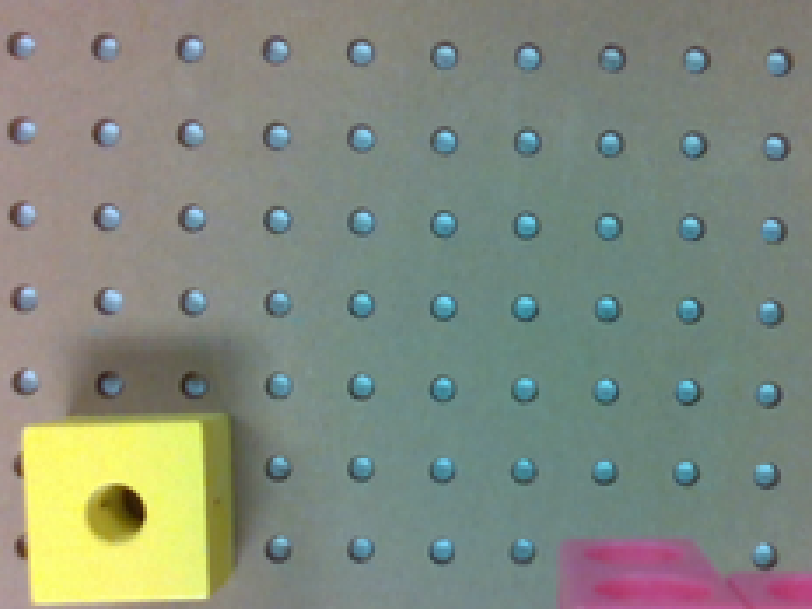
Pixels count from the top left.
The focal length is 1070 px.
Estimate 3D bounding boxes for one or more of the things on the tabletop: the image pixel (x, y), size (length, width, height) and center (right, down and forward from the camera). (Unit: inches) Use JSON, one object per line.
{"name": "yellow cube", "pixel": [120, 509], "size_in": [2.0, 2.0, 1.2], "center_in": [-3.0, 2.3, 12.9]}

